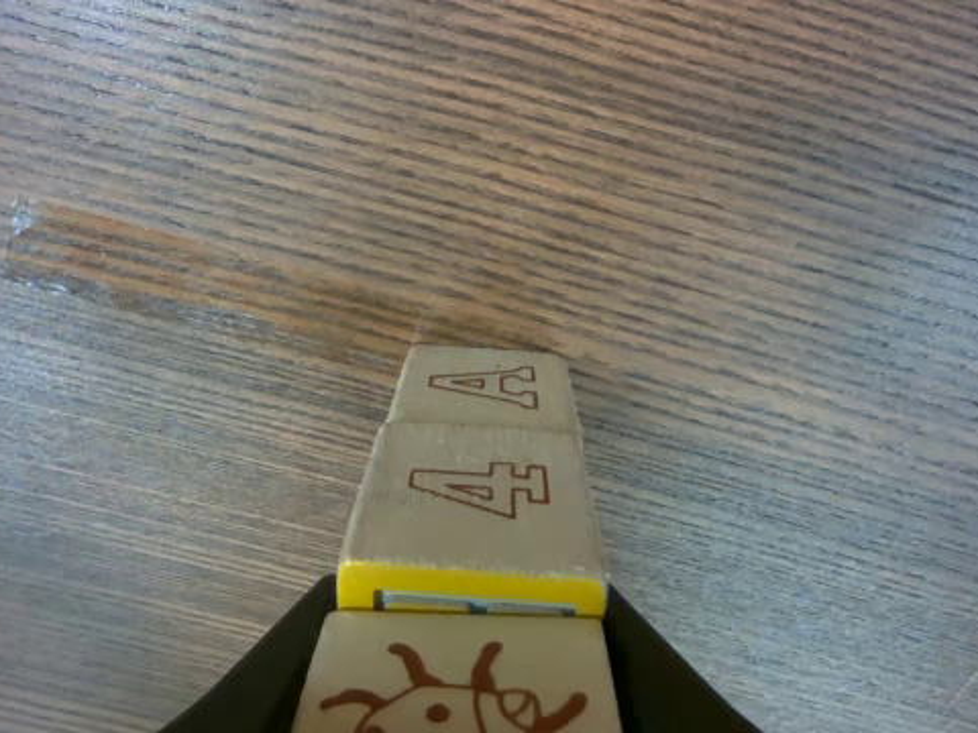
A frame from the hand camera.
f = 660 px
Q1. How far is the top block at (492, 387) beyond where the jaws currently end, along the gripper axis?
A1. 26 mm more.

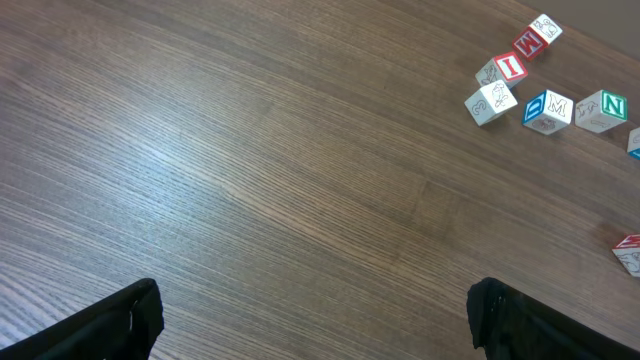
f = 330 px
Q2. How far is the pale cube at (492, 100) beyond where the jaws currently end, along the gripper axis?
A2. 245 mm more.

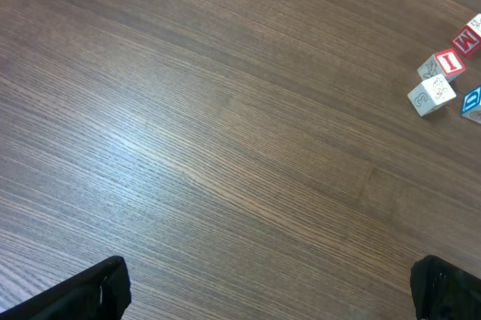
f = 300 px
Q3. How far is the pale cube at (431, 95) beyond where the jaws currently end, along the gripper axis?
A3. 246 mm more.

